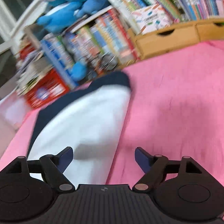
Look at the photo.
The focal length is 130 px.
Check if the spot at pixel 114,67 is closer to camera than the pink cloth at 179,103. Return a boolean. False
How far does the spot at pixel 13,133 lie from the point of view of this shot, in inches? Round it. 23in.
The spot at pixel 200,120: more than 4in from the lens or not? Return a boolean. True
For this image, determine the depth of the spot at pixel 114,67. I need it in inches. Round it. 20in.
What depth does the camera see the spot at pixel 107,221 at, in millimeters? 33mm.
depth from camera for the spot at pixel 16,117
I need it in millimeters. 630mm.
